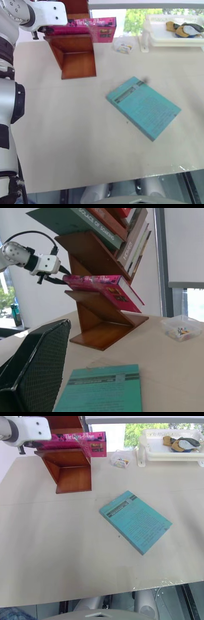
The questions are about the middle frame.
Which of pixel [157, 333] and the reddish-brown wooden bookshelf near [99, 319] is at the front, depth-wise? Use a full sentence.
Pixel [157, 333] and the reddish-brown wooden bookshelf near [99, 319] differ in depth, and the closer of them is pixel [157, 333].
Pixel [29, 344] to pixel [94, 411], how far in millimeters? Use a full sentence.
Between pixel [29, 344] and pixel [94, 411], the distance is 346 millimeters.
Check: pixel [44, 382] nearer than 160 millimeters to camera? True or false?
True
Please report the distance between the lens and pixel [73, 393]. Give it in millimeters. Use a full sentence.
The camera sees pixel [73, 393] at a depth of 426 millimeters.
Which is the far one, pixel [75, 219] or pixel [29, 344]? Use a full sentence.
Of the pair pixel [75, 219] and pixel [29, 344], the one farther out is pixel [75, 219].
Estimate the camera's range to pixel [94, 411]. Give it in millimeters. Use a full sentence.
The range from the camera to pixel [94, 411] is 374 millimeters.
